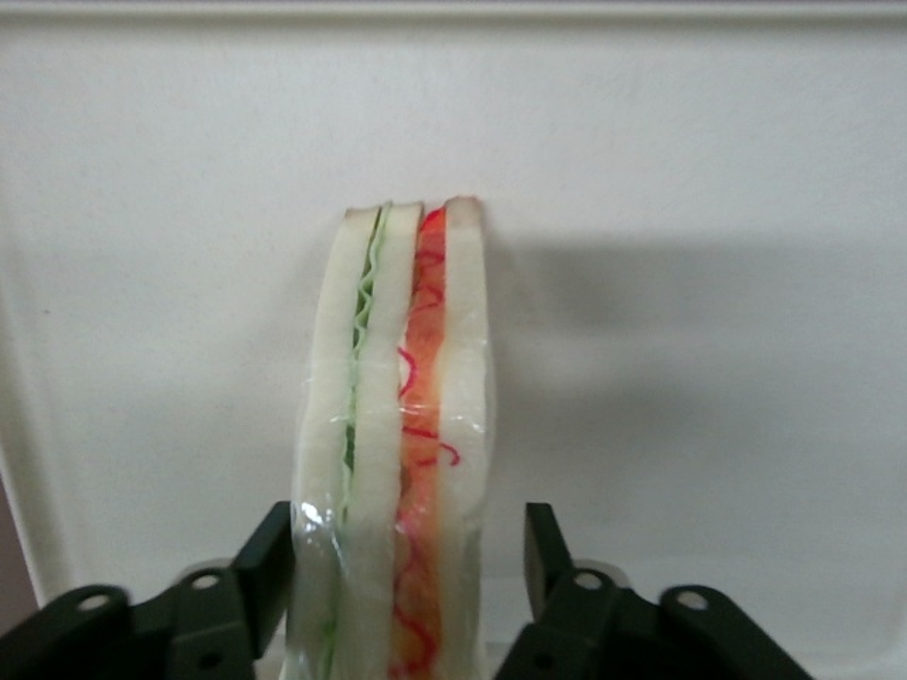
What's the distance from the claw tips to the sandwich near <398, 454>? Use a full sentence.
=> The Euclidean distance from the gripper fingertips to the sandwich near <398, 454> is 0.038 m.
